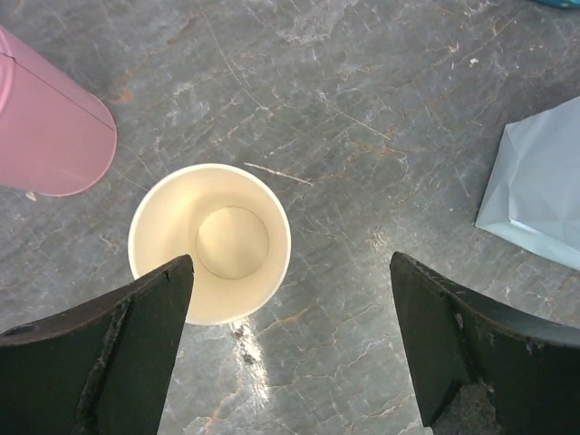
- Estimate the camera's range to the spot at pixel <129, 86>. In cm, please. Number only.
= 34.1
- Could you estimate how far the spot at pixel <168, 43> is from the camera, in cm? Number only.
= 34.6
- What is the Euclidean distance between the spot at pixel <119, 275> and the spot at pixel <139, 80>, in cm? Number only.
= 18.8
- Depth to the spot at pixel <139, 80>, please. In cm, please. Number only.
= 34.2
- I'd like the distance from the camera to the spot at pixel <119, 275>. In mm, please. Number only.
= 329
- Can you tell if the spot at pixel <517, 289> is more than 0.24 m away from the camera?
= Yes.
